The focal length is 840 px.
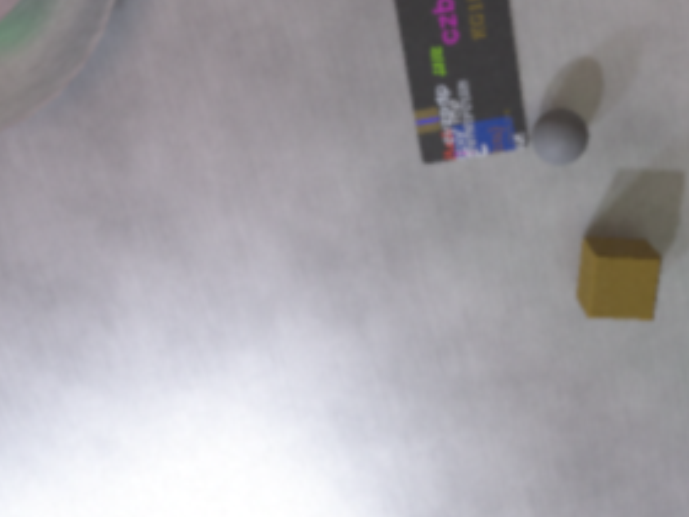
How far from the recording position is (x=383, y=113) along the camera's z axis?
41.3 centimetres

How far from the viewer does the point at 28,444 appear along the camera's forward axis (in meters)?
0.487

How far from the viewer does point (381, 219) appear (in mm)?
430

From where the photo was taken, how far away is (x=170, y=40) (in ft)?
1.353

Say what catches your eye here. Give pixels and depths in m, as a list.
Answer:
- card (462, 67): 0.402 m
- ball (560, 135): 0.382 m
- block (619, 278): 0.394 m

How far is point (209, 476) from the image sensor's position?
48.4 centimetres

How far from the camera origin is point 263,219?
0.435 metres

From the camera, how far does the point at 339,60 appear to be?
40.7cm

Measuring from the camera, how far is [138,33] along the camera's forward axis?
413 millimetres
